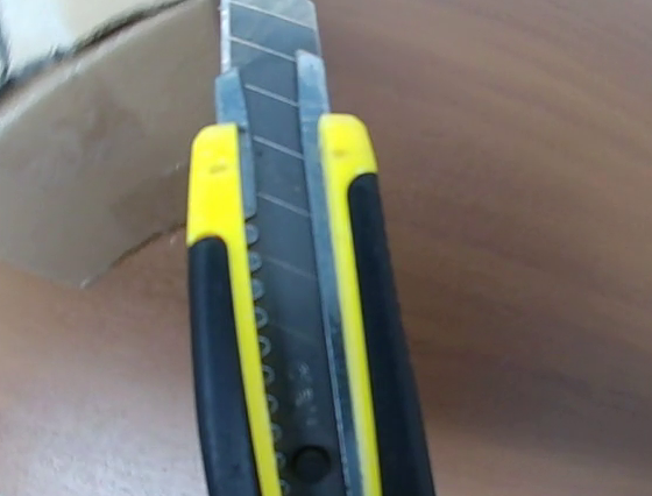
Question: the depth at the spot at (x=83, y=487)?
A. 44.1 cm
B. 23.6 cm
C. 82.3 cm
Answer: B. 23.6 cm

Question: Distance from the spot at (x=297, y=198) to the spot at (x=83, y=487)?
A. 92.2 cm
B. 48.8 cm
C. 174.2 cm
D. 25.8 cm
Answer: D. 25.8 cm

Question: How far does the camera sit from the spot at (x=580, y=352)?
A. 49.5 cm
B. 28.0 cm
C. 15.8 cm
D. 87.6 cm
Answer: B. 28.0 cm

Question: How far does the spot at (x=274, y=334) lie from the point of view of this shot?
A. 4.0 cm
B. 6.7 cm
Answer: B. 6.7 cm

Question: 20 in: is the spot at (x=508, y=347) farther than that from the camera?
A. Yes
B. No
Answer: B. No

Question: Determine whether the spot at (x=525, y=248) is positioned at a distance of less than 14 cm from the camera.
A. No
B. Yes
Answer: A. No

